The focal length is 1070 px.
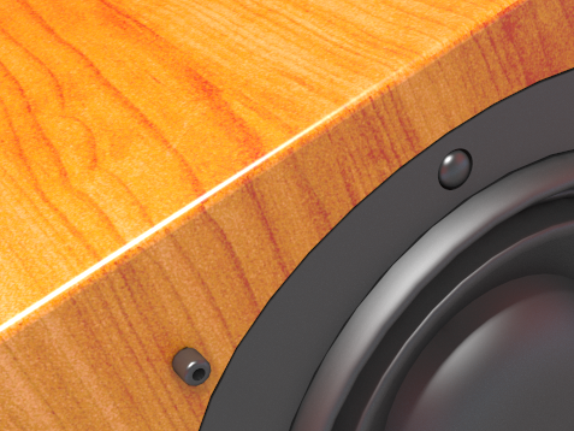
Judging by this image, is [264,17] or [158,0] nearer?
[264,17]

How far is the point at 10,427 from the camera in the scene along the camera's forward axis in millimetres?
305

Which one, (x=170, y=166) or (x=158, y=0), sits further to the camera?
(x=158, y=0)

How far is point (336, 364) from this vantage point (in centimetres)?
36

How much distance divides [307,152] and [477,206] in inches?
2.9

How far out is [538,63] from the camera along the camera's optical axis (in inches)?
14.0

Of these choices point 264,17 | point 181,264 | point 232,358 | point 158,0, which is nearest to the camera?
point 181,264

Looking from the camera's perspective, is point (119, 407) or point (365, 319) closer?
point (119, 407)

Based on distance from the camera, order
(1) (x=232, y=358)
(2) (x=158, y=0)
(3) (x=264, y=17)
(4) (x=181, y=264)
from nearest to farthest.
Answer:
(4) (x=181, y=264)
(1) (x=232, y=358)
(3) (x=264, y=17)
(2) (x=158, y=0)

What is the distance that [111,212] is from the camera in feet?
1.04

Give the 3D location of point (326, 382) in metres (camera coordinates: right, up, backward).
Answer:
(0.01, -0.06, -0.36)

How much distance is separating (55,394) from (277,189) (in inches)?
3.4

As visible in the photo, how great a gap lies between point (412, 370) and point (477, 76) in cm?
12

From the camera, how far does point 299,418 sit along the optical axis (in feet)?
1.19

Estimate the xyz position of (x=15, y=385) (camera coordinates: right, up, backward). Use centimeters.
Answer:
(-7, -5, -30)

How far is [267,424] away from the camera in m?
0.35

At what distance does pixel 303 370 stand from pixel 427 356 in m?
0.07

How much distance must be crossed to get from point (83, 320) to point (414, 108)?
0.39 ft

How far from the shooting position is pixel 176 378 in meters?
0.33

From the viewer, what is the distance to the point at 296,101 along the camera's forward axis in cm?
33

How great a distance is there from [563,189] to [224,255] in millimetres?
130

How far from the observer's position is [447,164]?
351 mm

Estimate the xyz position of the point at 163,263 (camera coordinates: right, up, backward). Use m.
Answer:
(-0.04, -0.01, -0.31)
